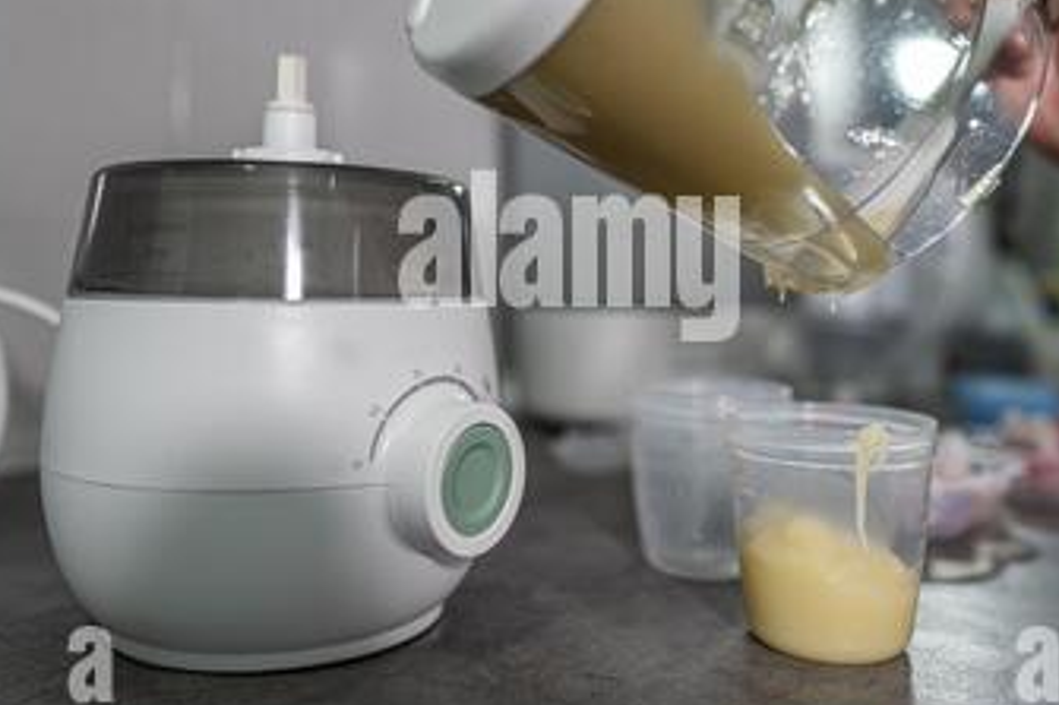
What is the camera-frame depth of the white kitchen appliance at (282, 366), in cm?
39.1
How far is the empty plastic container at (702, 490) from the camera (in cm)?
59.5
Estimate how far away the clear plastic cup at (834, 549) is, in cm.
45.4
